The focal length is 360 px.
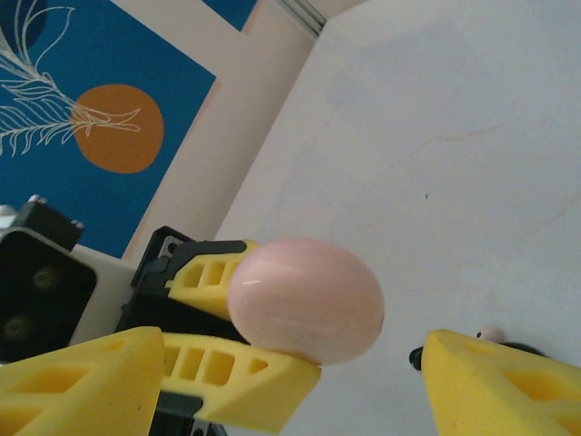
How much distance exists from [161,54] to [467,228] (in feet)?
2.05

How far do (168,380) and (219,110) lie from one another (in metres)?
0.69

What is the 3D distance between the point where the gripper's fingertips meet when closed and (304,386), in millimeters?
32

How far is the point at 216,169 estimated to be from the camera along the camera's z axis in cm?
76.2

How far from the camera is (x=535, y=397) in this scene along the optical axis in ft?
0.23

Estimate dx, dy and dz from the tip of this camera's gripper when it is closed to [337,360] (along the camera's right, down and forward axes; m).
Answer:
(0.014, 0.011, 0.018)

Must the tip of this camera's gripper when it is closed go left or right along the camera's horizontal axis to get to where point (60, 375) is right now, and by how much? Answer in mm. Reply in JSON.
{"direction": "left", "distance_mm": 48}

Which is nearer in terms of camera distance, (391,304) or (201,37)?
(391,304)

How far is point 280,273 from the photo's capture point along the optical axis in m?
0.10

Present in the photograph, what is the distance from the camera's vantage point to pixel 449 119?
37.4 cm

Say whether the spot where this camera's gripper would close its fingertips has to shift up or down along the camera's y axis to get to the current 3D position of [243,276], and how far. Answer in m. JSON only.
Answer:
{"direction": "up", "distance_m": 0.017}

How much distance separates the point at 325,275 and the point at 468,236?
0.825 ft

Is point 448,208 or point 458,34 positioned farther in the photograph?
point 458,34

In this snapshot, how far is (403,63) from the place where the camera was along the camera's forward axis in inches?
18.84

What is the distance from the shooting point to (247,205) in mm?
658

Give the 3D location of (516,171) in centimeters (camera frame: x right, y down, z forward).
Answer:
(19.2, -3.8, 29.5)

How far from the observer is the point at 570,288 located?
233 mm

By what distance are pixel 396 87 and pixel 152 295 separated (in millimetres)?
426

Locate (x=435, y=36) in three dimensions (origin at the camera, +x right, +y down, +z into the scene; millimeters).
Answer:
(189, -231, 452)

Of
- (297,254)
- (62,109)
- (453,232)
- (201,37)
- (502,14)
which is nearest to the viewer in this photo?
(297,254)

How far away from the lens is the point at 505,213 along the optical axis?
287 mm

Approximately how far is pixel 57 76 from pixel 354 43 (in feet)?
1.67

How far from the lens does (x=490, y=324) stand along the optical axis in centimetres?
26.0

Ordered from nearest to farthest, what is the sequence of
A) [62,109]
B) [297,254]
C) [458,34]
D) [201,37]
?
[297,254] → [458,34] → [62,109] → [201,37]

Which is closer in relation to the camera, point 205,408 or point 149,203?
point 205,408

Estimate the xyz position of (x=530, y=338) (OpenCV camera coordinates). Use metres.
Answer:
(0.164, 0.082, 0.237)

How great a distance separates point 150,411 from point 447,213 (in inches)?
12.06
